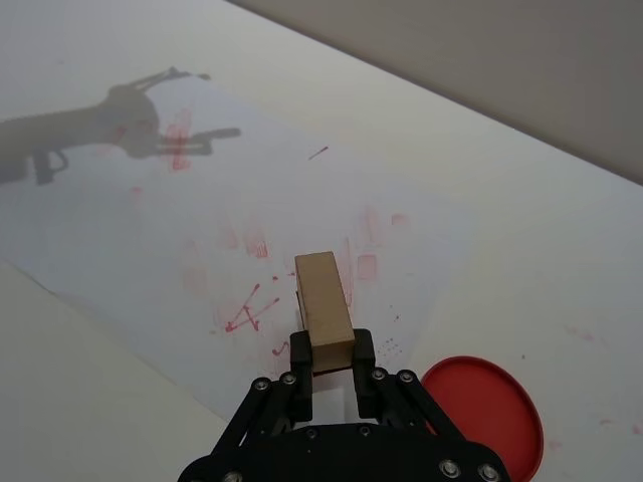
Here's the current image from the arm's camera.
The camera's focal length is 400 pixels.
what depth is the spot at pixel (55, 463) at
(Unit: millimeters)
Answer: 193 millimeters
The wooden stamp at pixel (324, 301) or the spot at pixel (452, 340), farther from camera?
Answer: the spot at pixel (452, 340)
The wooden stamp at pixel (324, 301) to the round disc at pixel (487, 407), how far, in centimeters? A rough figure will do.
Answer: 11 centimeters
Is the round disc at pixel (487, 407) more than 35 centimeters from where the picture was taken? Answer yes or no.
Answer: no
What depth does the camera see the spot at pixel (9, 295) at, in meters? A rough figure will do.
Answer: 0.23 meters
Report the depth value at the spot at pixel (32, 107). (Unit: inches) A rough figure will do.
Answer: 12 inches
